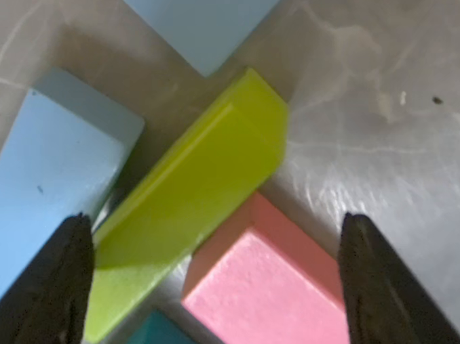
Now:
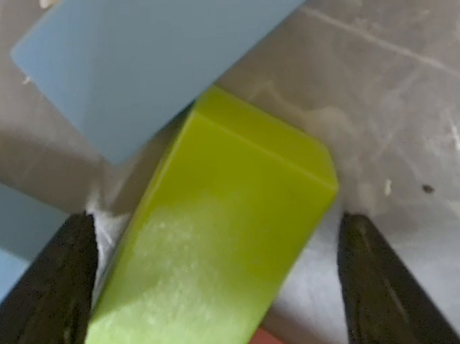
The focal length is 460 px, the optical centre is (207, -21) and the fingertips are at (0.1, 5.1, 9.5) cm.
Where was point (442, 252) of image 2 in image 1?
[449, 159]
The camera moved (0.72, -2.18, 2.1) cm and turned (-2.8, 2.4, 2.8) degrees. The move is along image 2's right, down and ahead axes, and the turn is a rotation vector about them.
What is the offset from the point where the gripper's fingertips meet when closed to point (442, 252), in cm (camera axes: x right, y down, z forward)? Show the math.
In image 1: (449, 159)
Lens distortion: small
Corrected for the turn = (449, 159) rotated by (2.8, -2.4, -2.8) degrees = (429, 119)
Parallax in y = 119 − 252 = -133 px
Pixels from centre = 119 − (-21) = 140 px
Depth = (focal length × move down − pixels from centre × move ahead) ÷ parallax = (460 × (-2.18) − 140 × 2.1) ÷ (-133) = (-1002.8 − 294) ÷ (-133) = -1296.8 ÷ (-133) = 9.8 cm
Right of the camera ≈ 5.0 cm
Down from the camera ≈ 5.5 cm
From the fingertips = (right, down, depth) − fingertips = (5.0, 5.5, 9.8) − (0.1, 5.1, 9.5) = (4.9, 0.4, 0.3) cm
Is that point where the fingertips would close? maybe
